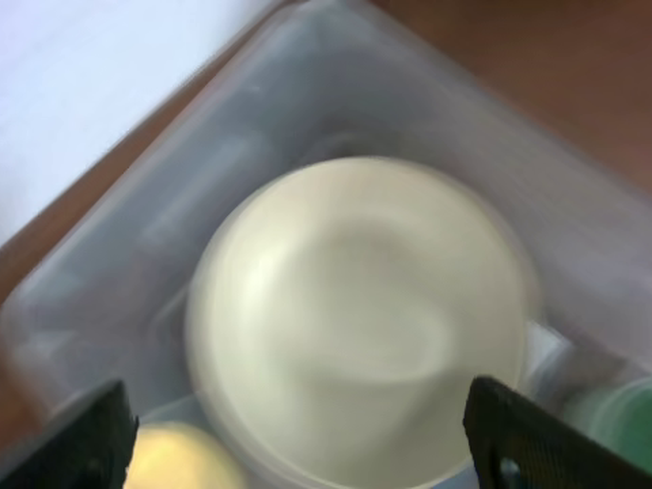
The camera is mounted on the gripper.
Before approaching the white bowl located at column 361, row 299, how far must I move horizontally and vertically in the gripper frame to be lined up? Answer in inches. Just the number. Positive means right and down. [1.6, 4.0]
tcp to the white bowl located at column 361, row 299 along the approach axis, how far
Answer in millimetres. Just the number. 197
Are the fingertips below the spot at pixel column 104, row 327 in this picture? yes
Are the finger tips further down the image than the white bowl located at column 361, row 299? yes
